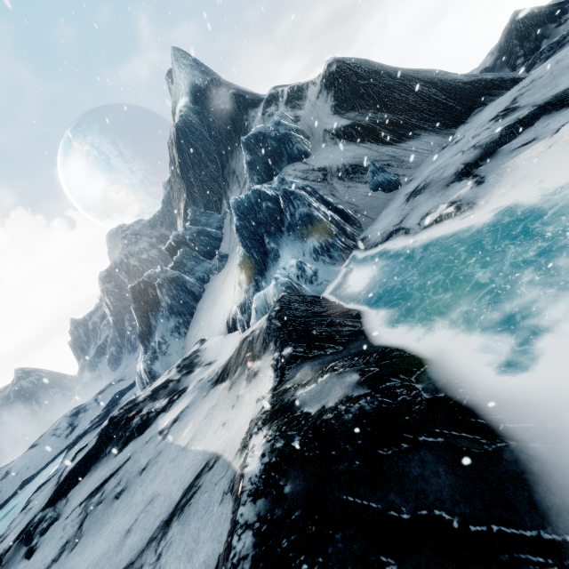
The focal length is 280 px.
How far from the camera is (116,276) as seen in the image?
220 ft

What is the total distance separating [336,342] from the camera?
6.05m

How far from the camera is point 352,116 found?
20719 mm

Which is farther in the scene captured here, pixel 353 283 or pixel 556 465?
pixel 353 283

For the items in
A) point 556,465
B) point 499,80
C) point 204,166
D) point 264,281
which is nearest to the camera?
point 556,465

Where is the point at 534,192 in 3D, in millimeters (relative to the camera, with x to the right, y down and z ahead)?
(5539, -2037, 6297)

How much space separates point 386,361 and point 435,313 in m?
1.78

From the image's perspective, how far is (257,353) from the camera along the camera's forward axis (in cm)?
741

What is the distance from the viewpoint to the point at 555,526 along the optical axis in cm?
203

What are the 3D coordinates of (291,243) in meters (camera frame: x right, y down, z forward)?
(0.34, -2.10, 14.42)

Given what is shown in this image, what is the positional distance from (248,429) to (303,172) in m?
18.3

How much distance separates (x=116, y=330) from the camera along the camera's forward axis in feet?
215

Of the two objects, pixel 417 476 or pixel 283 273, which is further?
pixel 283 273

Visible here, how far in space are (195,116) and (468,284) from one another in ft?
146

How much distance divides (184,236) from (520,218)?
99.1ft

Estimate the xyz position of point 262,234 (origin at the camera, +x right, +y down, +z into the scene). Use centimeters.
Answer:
(-121, -279, 1580)

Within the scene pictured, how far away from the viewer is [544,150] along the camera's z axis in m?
7.36

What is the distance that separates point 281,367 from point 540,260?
499 centimetres

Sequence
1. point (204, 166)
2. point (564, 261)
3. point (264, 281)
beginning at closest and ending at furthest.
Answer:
point (564, 261) < point (264, 281) < point (204, 166)

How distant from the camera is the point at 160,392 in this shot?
41.9 ft

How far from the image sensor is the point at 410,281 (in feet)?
24.2

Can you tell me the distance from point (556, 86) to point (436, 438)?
1533cm

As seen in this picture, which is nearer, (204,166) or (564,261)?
(564,261)
